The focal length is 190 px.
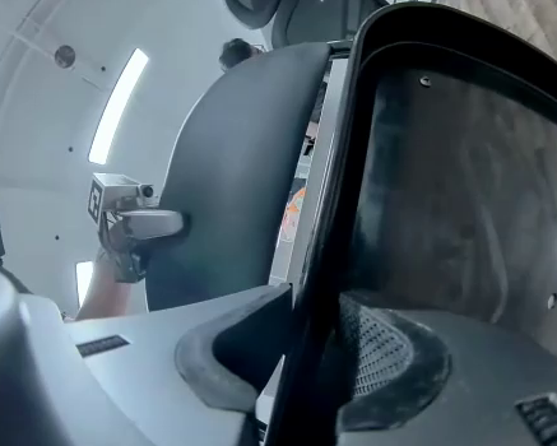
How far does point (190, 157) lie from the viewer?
0.23m

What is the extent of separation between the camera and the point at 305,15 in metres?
0.33

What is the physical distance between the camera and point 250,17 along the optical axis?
0.34m

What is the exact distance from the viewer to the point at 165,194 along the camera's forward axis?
0.821ft

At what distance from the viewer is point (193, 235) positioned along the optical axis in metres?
0.23

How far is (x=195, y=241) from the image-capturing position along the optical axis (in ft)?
0.75

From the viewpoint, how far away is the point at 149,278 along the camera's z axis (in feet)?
0.87

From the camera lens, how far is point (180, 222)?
0.737 feet

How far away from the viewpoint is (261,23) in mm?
354
